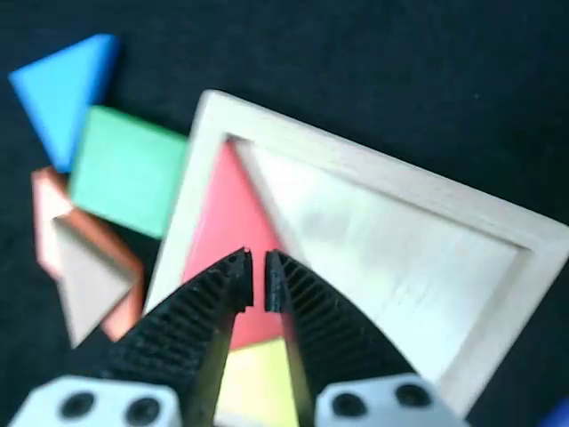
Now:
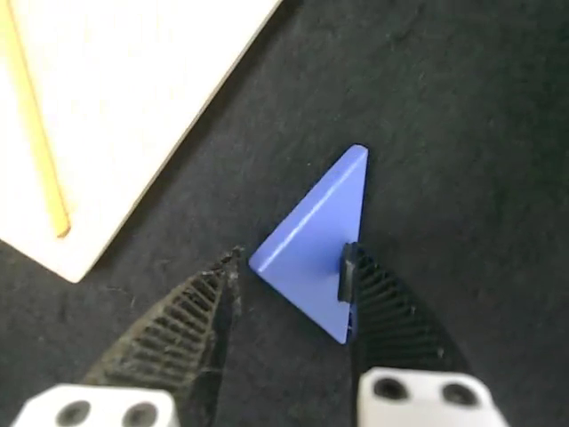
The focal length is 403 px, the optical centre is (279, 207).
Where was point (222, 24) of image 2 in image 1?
[472, 300]
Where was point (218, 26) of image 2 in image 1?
[469, 302]
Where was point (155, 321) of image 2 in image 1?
on the gripper
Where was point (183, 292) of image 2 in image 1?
on the gripper
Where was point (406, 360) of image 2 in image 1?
on the gripper
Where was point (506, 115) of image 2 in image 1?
out of view
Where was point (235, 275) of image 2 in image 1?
on the gripper
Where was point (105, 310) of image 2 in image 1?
out of view
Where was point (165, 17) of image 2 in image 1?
[428, 306]
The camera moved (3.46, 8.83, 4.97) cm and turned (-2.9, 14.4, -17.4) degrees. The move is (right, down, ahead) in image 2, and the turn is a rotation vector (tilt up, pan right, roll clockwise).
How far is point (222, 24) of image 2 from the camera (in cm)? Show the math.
Same point in image 1: (472, 300)
Lens distortion: small
Corrected for the turn = (472, 300) rotated by (2.9, -14.4, 17.4) degrees = (329, 307)
Shift in y = 307 - 24 = 283 px
Pixels from centre = 307 - 207 = 100 px
Depth = (focal length · move down - pixels from centre · move ahead) / shift = (403 · 8.83 - 100 · 4.97) / 283 = (3558.49 - 497) / 283 = 3061.49 / 283 = 10.8 cm
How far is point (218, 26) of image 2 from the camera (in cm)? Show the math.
Same point in image 1: (469, 302)
Lens distortion: small
Corrected for the turn = (469, 302) rotated by (2.9, -14.4, 17.4) degrees = (326, 308)
Shift in y = 308 - 26 = 282 px
Pixels from centre = 308 - 207 = 101 px
Depth = (focal length · move down - pixels from centre · move ahead) / shift = (403 · 8.83 - 101 · 4.97) / 282 = (3558.49 - 501.97) / 282 = 3056.52 / 282 = 10.8 cm
